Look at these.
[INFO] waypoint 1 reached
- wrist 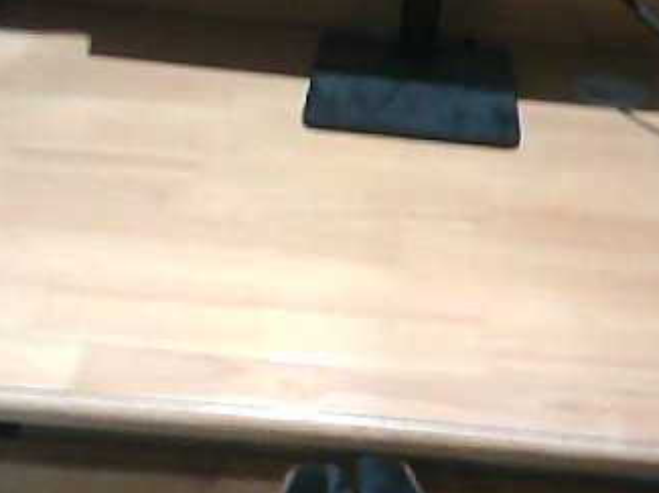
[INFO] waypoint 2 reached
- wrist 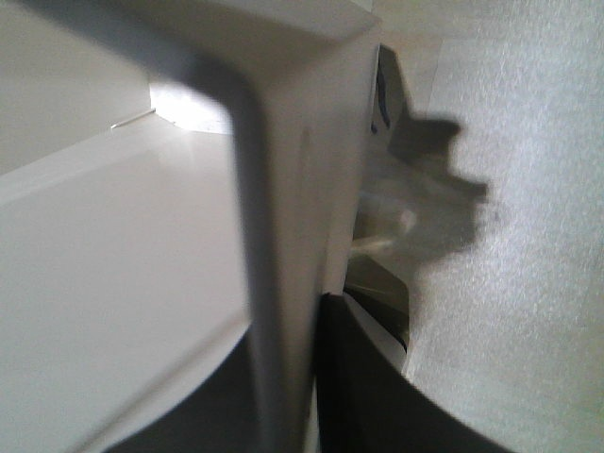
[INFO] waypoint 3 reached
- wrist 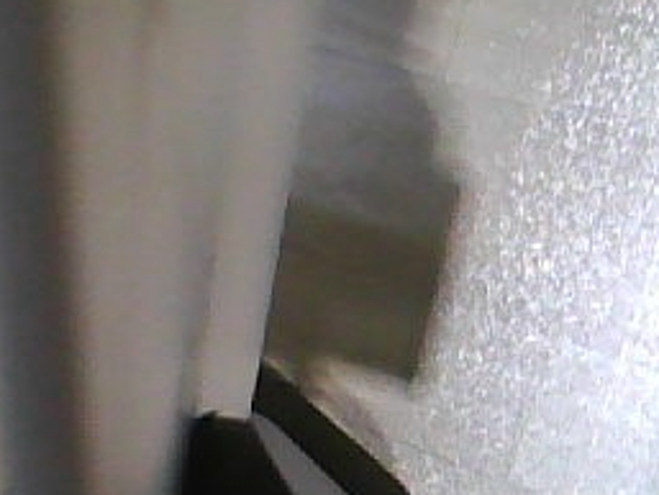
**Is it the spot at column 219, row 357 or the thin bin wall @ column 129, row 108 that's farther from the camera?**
the spot at column 219, row 357

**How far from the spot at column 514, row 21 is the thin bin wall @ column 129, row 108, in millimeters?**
681 millimeters

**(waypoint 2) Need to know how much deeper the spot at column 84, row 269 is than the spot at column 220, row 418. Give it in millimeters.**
233 millimeters

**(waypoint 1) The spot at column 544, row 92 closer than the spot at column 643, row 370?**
no

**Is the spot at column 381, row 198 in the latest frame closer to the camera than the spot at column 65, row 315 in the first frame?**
no

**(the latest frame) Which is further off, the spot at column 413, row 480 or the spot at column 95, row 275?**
the spot at column 413, row 480

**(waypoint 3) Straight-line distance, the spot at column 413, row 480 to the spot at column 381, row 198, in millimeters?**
167 millimeters

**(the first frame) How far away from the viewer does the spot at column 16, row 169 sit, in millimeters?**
694 millimeters

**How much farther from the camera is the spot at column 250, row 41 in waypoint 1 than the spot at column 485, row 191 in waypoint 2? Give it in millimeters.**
165 millimeters

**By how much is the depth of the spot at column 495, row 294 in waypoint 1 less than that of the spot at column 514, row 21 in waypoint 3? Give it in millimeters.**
113 millimeters

